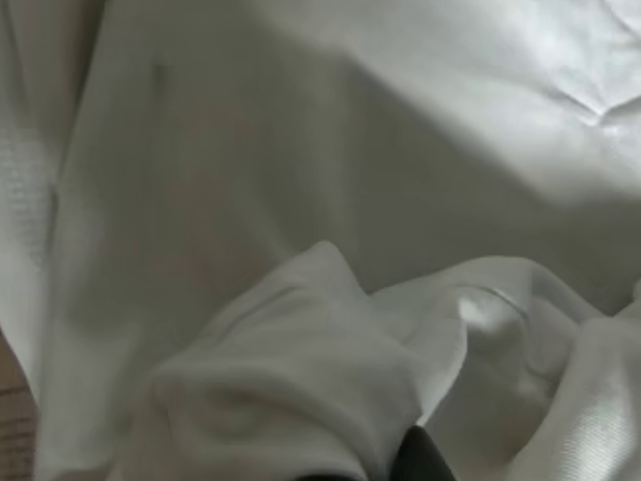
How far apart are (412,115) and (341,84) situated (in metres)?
0.019

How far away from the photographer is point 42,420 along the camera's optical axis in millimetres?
149

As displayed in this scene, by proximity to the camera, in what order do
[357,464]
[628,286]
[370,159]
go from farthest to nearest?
[628,286] > [370,159] > [357,464]

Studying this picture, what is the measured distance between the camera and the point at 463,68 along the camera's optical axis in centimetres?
15.5

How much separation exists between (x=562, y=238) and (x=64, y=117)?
0.128 meters

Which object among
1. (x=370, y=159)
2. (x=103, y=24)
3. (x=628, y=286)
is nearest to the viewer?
(x=103, y=24)

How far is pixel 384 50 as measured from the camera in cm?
15.0

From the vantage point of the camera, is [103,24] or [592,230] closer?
[103,24]

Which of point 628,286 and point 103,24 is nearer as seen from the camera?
point 103,24

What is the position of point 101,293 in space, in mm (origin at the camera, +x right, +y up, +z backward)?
(-49, -12, -148)

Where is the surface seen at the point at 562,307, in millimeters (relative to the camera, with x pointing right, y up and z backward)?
(67, -19, -173)

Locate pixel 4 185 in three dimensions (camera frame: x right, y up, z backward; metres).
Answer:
(-0.067, 0.012, -0.140)

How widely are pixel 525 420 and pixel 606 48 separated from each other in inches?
3.96

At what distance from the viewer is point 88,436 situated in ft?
0.492

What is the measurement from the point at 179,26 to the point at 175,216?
0.137 ft

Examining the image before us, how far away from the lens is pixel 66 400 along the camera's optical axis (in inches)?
5.84

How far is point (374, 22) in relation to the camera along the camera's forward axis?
148 millimetres

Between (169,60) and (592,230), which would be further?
(592,230)

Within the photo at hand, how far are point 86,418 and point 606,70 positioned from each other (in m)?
0.154

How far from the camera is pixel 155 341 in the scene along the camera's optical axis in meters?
0.150

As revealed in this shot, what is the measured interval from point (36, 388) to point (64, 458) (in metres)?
0.017

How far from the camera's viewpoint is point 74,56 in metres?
0.137

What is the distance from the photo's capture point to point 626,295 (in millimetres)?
182
